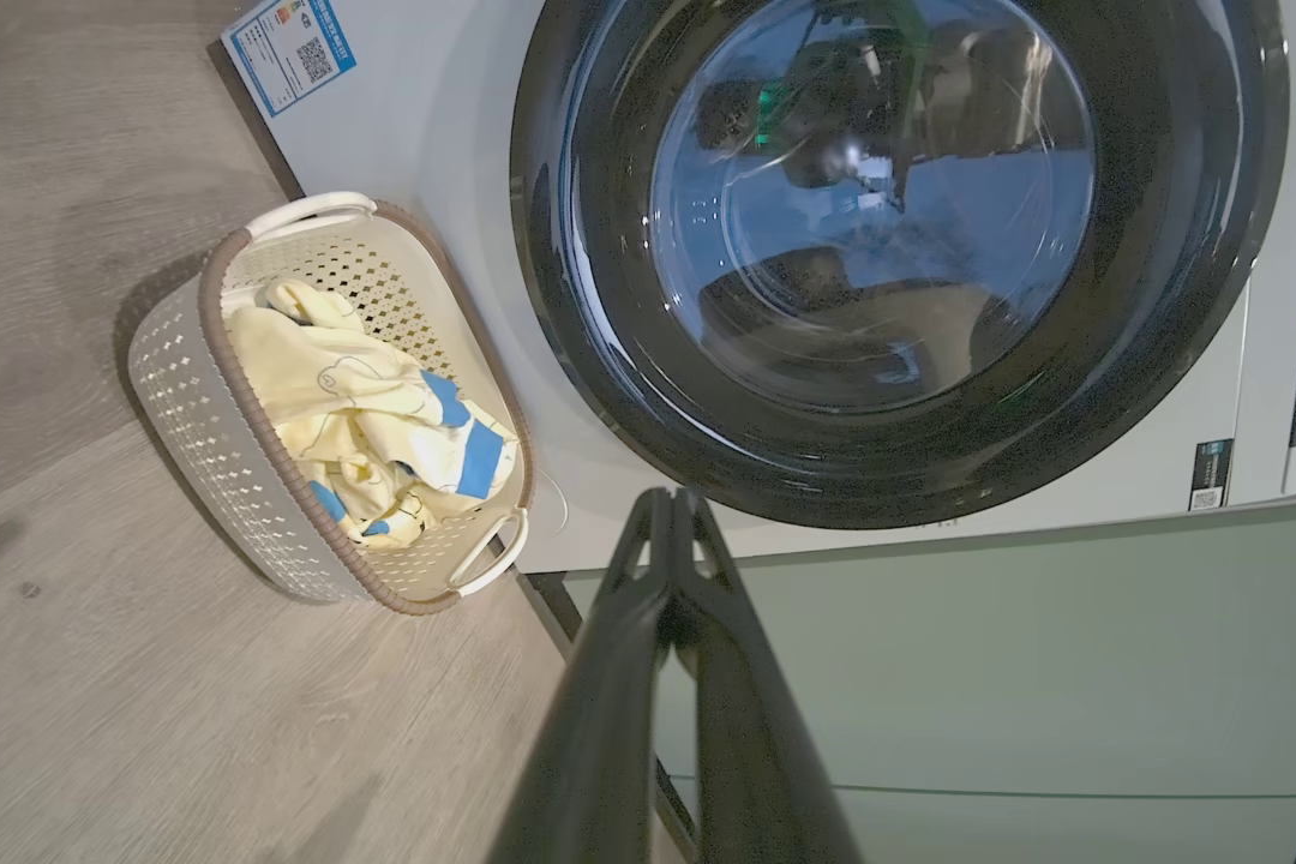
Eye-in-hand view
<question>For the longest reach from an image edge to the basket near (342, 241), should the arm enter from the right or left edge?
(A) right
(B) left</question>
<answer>(A)</answer>
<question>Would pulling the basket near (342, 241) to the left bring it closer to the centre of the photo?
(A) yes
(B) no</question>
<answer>(B)</answer>
